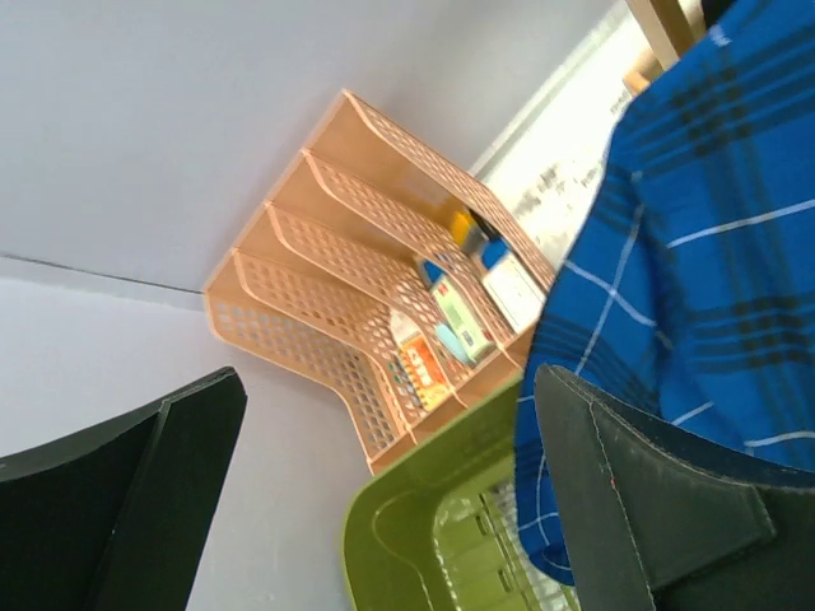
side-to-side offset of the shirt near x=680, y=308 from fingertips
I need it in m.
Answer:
0.182 metres right
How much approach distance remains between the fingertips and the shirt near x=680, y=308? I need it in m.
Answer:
0.124 metres
